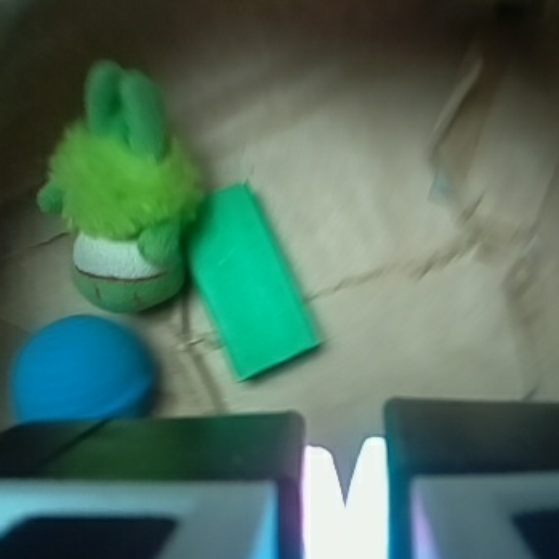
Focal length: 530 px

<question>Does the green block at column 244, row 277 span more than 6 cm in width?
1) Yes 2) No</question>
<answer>2) No</answer>
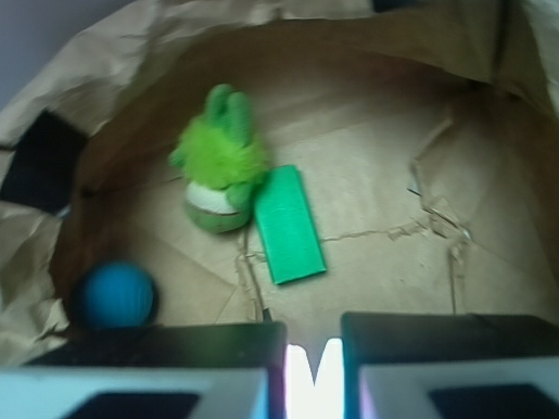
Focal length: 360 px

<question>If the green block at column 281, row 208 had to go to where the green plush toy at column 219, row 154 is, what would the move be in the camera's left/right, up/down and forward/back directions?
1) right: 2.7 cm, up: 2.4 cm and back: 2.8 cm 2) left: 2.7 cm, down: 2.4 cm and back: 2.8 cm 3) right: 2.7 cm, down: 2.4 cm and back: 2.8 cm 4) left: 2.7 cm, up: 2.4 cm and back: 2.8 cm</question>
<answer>4) left: 2.7 cm, up: 2.4 cm and back: 2.8 cm</answer>
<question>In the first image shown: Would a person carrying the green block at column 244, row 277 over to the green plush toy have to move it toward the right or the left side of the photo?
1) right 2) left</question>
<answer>2) left</answer>
